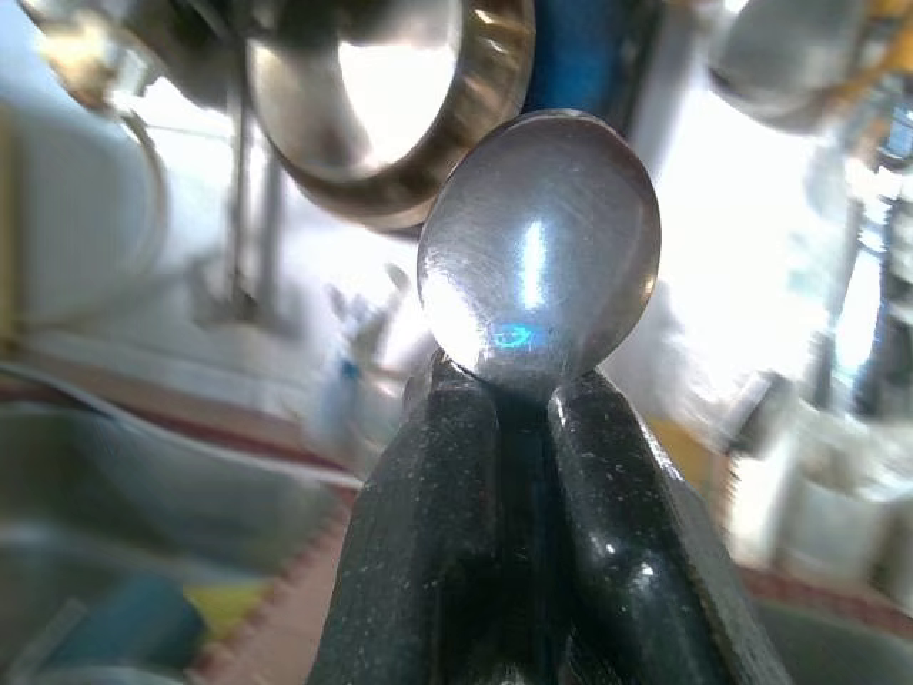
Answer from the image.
### Is the breadth of the spoon at (539, 241) smaller than 9 cm?
Yes

### How far back from the lens is the spoon at (539, 241) (centimeters)? Number only.
8

